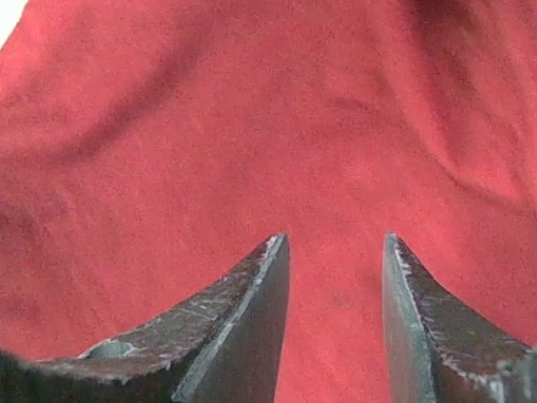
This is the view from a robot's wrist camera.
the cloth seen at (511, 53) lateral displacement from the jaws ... Right by 6.7 cm.
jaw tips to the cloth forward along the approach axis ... 9.9 cm.
